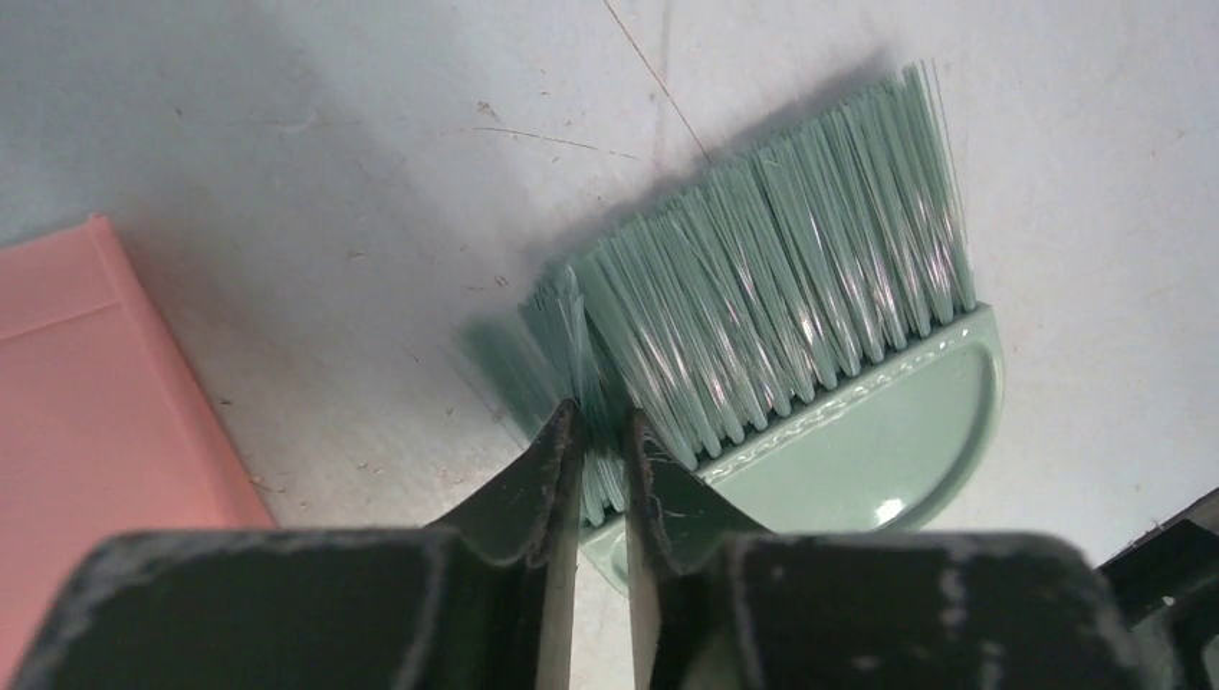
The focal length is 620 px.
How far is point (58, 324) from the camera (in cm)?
12.5
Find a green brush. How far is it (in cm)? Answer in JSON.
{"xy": [768, 315], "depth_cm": 14.7}
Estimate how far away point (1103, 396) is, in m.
0.18
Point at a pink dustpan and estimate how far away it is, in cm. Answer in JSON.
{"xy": [120, 463], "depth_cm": 13.7}
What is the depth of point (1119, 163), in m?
0.16
